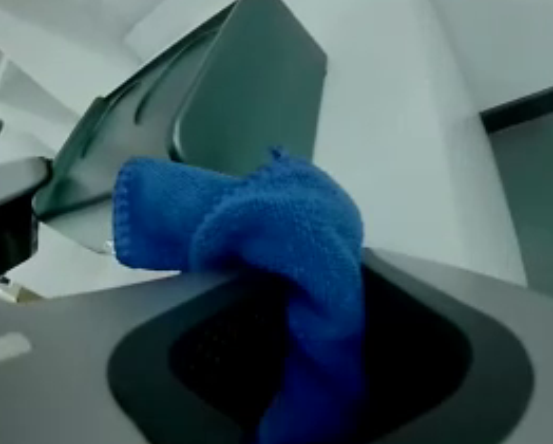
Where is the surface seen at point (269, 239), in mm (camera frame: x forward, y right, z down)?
(96, -2, 5)

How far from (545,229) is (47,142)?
1344mm

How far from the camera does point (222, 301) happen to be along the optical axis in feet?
0.278

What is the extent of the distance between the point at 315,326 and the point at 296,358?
0.017m

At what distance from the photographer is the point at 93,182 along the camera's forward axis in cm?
19.2

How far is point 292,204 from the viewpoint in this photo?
93 mm

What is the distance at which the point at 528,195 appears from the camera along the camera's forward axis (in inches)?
27.27

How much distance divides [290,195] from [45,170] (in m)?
0.270

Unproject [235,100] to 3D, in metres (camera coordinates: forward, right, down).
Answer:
(0.148, -0.021, -0.057)

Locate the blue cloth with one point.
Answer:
(267,235)

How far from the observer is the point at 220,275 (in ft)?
0.318

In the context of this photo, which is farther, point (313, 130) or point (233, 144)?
point (313, 130)

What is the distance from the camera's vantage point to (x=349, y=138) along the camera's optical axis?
0.184 m

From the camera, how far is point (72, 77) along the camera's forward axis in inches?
24.81

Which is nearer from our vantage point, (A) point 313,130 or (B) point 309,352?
(B) point 309,352

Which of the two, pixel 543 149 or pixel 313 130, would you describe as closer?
pixel 313 130

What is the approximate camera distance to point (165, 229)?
0.108 meters

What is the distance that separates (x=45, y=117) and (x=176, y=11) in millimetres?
509
